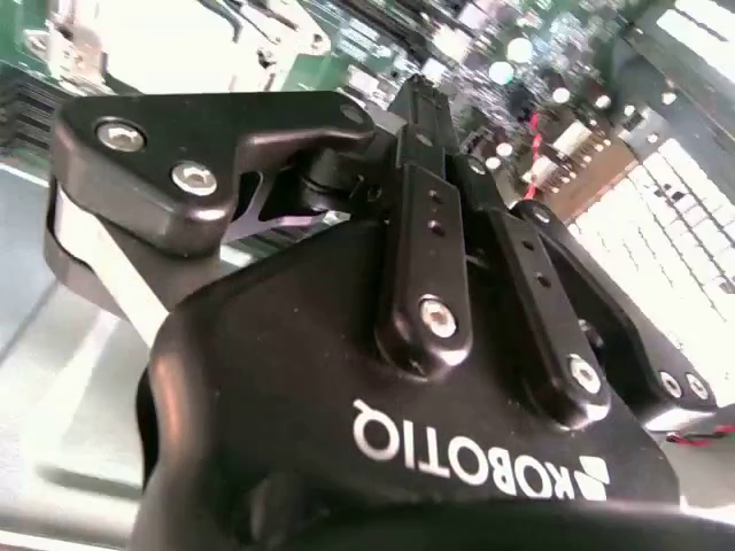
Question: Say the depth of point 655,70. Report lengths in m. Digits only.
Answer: 0.172

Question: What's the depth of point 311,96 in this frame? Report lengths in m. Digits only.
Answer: 0.106

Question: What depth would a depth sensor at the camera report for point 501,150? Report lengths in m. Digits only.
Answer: 0.201

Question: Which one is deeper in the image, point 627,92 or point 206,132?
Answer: point 627,92

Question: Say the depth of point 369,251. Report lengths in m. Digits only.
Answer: 0.079

